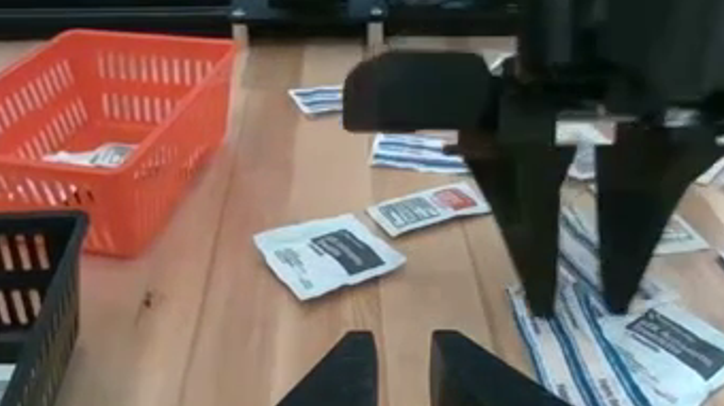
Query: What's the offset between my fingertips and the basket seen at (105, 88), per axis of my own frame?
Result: left 0.160 meters, then up 0.002 meters, then forward 0.340 meters
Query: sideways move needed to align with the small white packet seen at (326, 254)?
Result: left 0.019 meters
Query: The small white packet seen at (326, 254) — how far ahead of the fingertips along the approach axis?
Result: 0.212 meters
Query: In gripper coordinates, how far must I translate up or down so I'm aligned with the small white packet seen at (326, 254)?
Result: down 0.060 meters
